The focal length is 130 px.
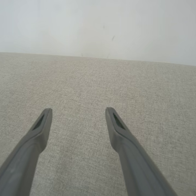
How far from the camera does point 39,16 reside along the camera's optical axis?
48.9 cm

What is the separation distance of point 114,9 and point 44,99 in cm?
37.6

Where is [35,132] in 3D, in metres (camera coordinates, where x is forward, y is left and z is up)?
(0.079, 0.040, -0.022)

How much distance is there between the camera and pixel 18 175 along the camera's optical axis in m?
0.05

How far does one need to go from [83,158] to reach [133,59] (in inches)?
17.12

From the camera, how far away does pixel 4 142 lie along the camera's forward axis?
0.14m

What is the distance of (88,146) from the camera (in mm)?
140

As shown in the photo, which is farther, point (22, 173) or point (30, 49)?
point (30, 49)

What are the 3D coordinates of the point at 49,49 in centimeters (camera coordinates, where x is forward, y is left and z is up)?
(55.6, 20.6, 20.4)

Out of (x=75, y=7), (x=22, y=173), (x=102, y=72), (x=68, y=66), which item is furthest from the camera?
(x=75, y=7)

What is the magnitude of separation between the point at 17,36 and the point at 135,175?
0.68 metres

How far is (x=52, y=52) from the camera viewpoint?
21.89 inches

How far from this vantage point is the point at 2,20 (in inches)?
20.87

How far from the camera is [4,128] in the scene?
0.16 m

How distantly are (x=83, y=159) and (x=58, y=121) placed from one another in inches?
2.41

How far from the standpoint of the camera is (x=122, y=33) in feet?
1.50

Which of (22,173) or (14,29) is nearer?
(22,173)

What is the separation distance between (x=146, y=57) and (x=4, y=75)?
0.43 m

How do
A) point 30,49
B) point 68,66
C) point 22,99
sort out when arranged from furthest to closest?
1. point 30,49
2. point 68,66
3. point 22,99

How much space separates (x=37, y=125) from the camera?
8.7cm

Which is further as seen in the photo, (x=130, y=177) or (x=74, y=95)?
(x=74, y=95)

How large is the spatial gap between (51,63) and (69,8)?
0.26m

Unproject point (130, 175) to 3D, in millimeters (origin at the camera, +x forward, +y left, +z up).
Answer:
(67, -17, -40)
